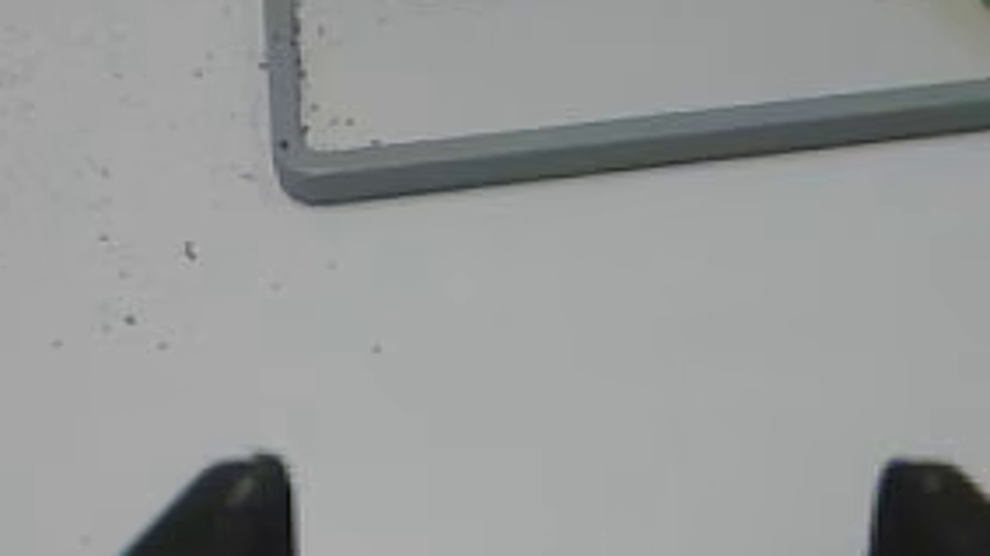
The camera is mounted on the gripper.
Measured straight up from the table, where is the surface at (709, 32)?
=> 0.0 centimetres
